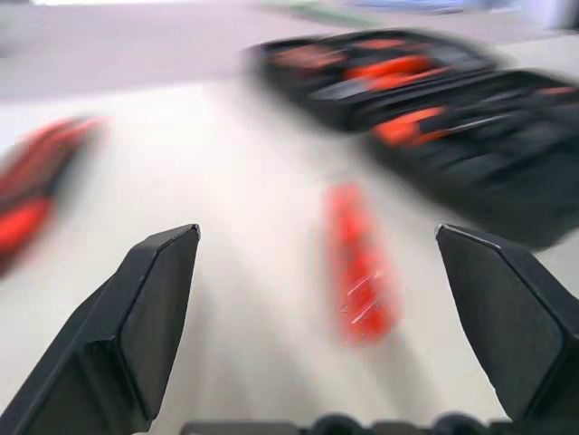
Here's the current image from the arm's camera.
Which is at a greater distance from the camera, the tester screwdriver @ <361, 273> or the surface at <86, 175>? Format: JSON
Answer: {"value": "surface at <86, 175>"}
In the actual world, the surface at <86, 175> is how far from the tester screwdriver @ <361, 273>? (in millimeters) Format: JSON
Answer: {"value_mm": 148}
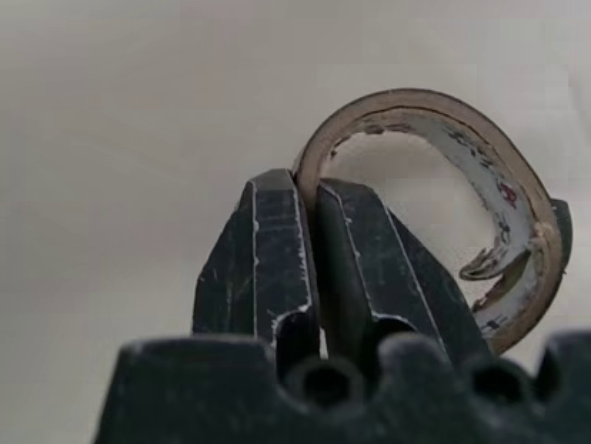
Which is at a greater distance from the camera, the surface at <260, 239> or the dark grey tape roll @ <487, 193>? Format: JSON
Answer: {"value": "dark grey tape roll @ <487, 193>"}
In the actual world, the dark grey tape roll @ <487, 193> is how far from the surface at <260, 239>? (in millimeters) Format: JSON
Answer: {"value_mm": 61}
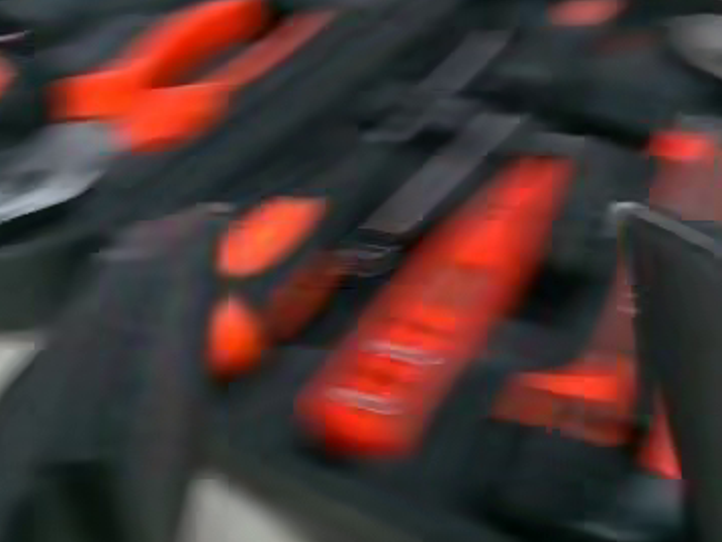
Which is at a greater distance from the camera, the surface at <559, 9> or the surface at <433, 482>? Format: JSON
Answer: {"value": "surface at <559, 9>"}
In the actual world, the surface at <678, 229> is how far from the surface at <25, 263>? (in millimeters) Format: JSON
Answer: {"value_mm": 135}
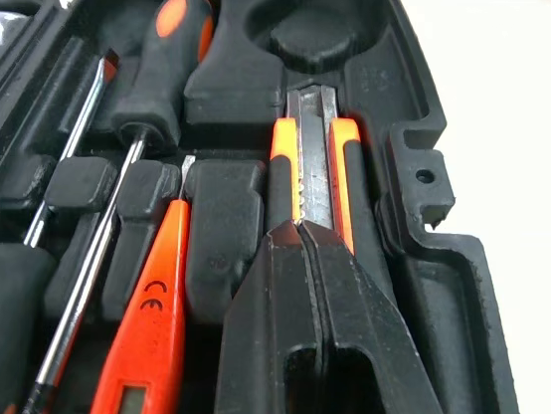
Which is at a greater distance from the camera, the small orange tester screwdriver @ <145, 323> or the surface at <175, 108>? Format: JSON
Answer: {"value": "surface at <175, 108>"}
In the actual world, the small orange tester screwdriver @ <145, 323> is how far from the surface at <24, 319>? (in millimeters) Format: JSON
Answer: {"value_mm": 32}
